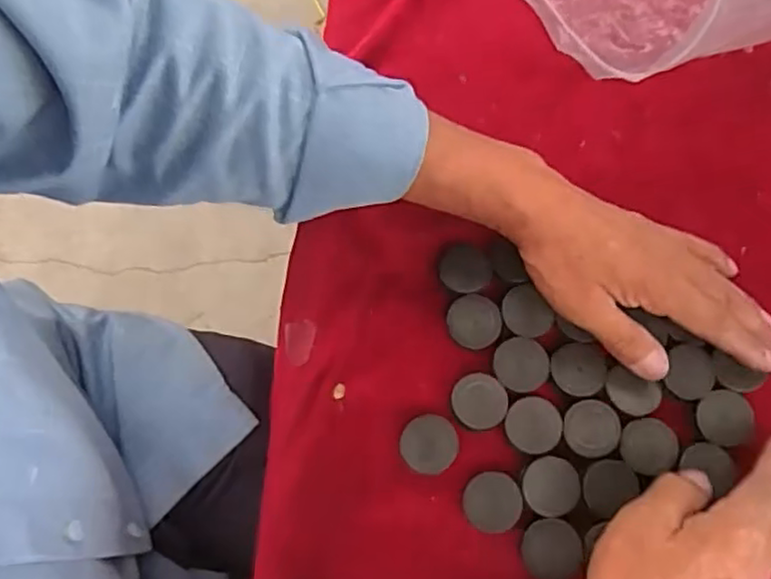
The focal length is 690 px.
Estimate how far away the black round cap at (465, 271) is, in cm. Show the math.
Edge pixels: (437, 268), (492, 268)
Physical span: about 3.5 cm
Span in the image = 492 - 437 = 55 px
Depth = focal length * physical span / span in the image = 690 * 3.5 / 55 = 43.9 cm
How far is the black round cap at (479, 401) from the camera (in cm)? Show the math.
Edge pixels: (450, 401), (508, 401)
Physical span: about 3.4 cm
Span in the image = 508 - 450 = 58 px
Depth = focal length * physical span / span in the image = 690 * 3.4 / 58 = 40.4 cm
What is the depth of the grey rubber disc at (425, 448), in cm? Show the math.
Edge pixels: (429, 413), (428, 475)
Physical span: about 3.5 cm
Span in the image = sqrt((429 - 428)^2 + (475 - 413)^2) = 62 px
Depth = focal length * physical span / span in the image = 690 * 3.5 / 62 = 39.0 cm
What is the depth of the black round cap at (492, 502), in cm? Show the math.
Edge pixels: (492, 471), (492, 533)
Physical span: about 3.5 cm
Span in the image = 533 - 471 = 62 px
Depth = focal length * physical span / span in the image = 690 * 3.5 / 62 = 39.0 cm
